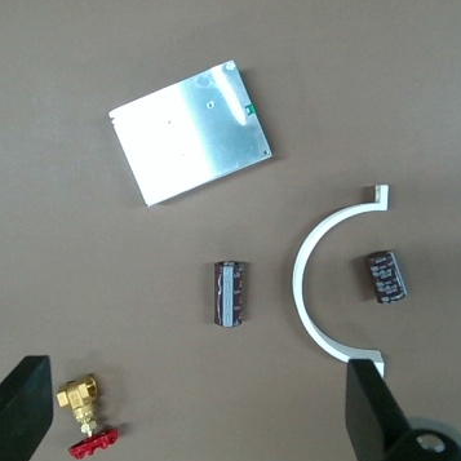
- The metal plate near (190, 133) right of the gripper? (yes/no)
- No.
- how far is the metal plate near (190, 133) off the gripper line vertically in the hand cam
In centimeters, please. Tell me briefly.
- Looks like 9.4 cm up.
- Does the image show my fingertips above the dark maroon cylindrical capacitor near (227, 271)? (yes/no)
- No.
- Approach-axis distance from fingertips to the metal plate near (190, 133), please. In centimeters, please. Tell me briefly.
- It's 32.4 cm.
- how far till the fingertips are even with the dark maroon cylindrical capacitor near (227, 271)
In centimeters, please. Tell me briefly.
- 32.7 cm in the pointing direction.
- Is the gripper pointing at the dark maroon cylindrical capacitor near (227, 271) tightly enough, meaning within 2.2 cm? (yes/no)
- No.
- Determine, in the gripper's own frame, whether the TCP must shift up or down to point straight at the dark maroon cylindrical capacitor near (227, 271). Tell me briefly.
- It's down.
